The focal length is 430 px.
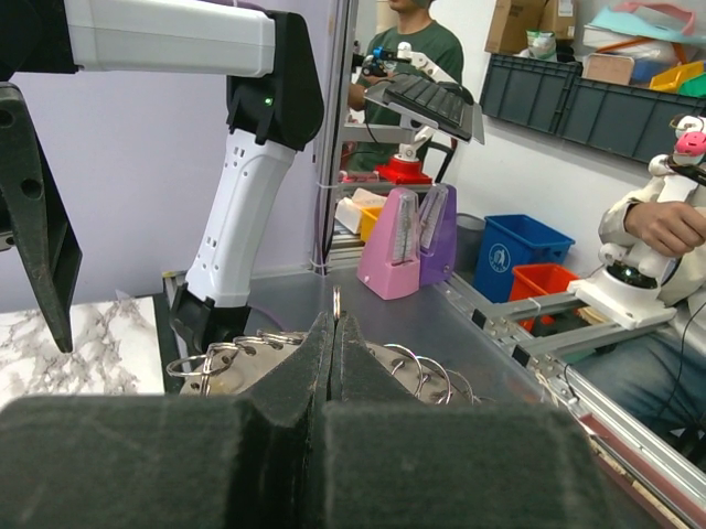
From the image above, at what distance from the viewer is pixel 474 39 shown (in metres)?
2.728

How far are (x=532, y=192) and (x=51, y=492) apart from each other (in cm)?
270.1

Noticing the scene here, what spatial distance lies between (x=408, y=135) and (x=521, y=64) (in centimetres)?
196.5

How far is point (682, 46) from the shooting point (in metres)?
1.828

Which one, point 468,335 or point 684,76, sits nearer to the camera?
point 468,335

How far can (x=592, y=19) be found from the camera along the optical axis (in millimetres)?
2273

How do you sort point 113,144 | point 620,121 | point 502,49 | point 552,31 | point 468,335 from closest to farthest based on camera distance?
point 113,144, point 468,335, point 620,121, point 552,31, point 502,49

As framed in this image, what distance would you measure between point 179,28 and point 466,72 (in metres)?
2.857

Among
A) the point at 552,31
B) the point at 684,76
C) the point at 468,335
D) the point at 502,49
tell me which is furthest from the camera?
the point at 502,49

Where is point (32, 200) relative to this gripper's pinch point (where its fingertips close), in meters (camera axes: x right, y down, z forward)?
(-0.151, -0.053, 0.059)

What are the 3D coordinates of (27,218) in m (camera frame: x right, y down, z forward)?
(-0.159, -0.025, 0.206)

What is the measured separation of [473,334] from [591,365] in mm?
231

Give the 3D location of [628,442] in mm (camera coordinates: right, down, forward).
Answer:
(368, 234, 577)

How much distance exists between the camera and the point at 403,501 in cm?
2.9

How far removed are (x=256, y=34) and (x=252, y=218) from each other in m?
0.182

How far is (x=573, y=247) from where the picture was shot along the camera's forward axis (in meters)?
2.275

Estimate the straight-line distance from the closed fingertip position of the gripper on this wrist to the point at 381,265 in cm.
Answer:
67.8

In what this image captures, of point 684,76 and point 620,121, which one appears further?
point 620,121

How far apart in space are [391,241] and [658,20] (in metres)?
1.998

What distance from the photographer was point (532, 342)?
738 mm

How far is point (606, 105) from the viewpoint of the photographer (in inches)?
79.30

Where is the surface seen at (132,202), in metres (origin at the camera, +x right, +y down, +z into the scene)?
(-0.367, -0.111, 0.706)

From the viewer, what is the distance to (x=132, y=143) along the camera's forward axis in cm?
66.5

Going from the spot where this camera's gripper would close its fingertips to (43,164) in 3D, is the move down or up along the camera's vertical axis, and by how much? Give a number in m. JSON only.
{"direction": "up", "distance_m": 0.072}

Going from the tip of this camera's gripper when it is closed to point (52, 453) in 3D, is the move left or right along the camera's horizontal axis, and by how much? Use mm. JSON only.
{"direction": "left", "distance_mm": 16}

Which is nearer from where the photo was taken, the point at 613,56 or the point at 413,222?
the point at 413,222

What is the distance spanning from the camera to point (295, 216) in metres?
0.840
